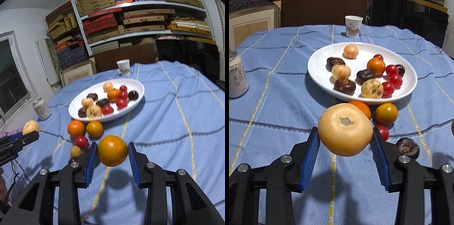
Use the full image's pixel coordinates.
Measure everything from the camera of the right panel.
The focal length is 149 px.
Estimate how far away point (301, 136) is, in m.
0.219
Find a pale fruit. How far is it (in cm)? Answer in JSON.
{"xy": [345, 130], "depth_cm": 10.3}
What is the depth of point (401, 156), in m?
0.076
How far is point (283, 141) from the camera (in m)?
0.208
